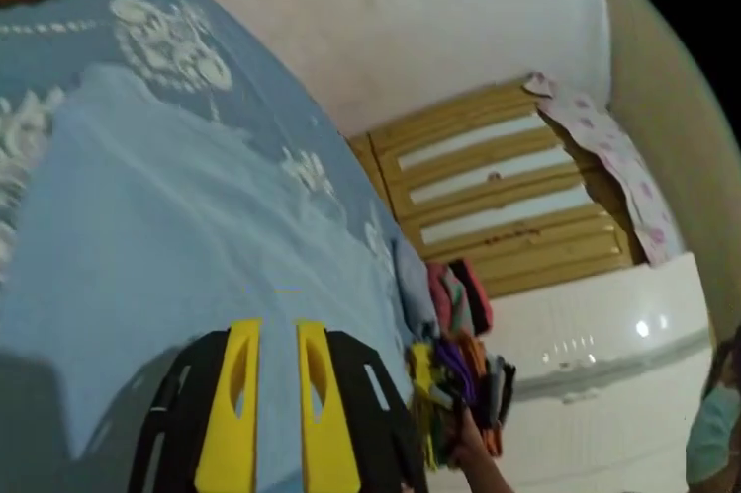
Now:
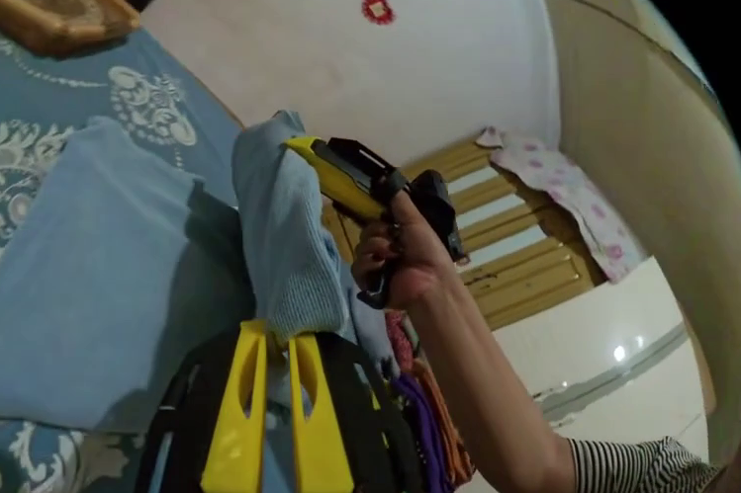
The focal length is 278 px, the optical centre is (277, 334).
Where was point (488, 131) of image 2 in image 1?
[536, 77]
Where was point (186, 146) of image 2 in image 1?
[221, 91]
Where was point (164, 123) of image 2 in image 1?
[191, 63]
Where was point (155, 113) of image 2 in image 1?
[177, 50]
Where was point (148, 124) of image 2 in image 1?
[170, 66]
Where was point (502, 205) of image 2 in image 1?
[549, 158]
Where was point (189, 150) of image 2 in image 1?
[225, 97]
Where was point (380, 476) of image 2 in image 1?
on the gripper
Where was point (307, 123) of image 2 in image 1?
[338, 48]
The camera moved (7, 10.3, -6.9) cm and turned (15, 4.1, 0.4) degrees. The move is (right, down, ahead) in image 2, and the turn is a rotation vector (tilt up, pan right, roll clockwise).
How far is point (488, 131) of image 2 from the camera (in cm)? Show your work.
Same point in image 1: (536, 77)
Lens distortion: too large to triangulate
Depth: about 179.2 cm
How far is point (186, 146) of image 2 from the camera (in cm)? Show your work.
Same point in image 1: (221, 91)
Lens distortion: too large to triangulate
Depth: about 45.0 cm
